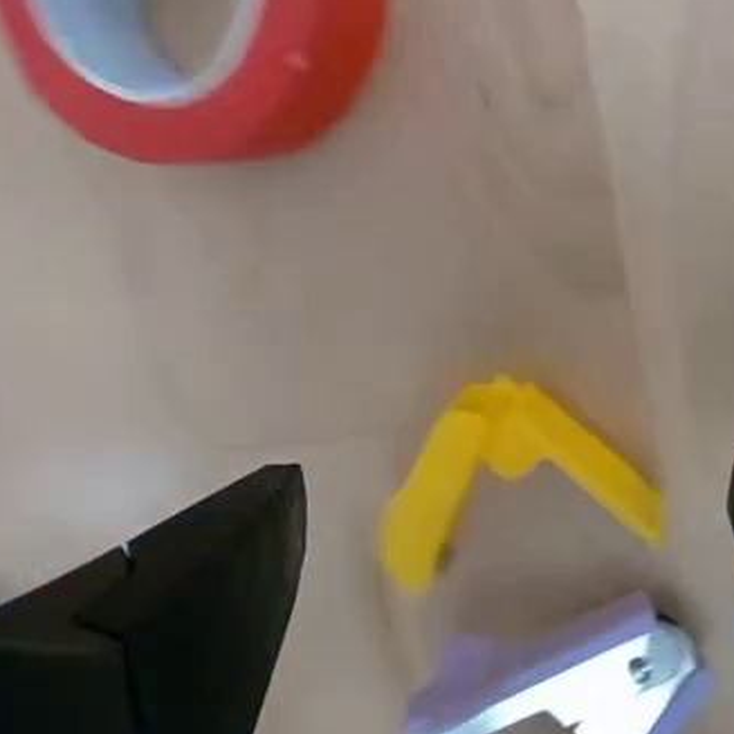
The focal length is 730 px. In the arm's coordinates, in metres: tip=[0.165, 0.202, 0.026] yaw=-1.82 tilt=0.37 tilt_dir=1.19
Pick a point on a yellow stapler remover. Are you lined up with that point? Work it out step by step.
Yellow stapler remover: at (510, 472)
Where the gripper would land: (540, 447)
Error right in the image ≈ -0.005 m
Error up in the image ≈ -0.004 m
Image right, in the arm's axes = (cos(yaw), sin(yaw)) = (cos(-1.82), sin(-1.82)) = (-0.247, -0.969)
Image up, in the arm's axes = (-sin(yaw), cos(yaw)) = (0.969, -0.247)
Move = error right × image right + error up × image up = -0.005 × (-0.247, -0.969) + (-0.004) × (0.969, -0.247) = (-0.003, 0.006) m
New position = tip + move = (0.165, 0.202) + (-0.003, 0.006) = (0.162, 0.208) m
Distance to move = √((-0.003)² + 0.006²) = 0.007 m
Lined up (within 0.02 m)? 0.007 < 0.02, so yes
